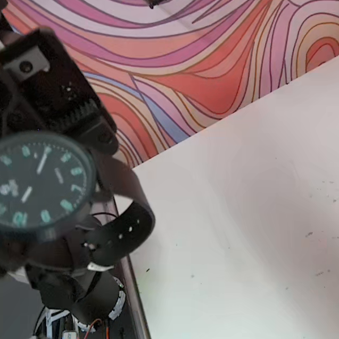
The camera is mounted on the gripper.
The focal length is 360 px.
In the depth comparison of pixel <242, 250> and pixel <82, 22>, the closer one is pixel <242, 250>.
distance from pixel <74, 72> to pixel <82, 22> is roughly 47.4 cm
Comparing how far pixel <205, 226> and pixel <74, 72> are from the camera, the nearer is pixel <74, 72>.
Relative to the camera, pixel <236, 304> sits at a depth of 43.8 cm.
In the comparison between pixel <225, 154> and pixel <44, 101>, the closer to the camera is pixel <44, 101>.
The actual distance between pixel <236, 304> and pixel <44, 101> is close to 33.7 cm.
Going straight from pixel <242, 250> to pixel <225, 154> covers 20.8 cm.
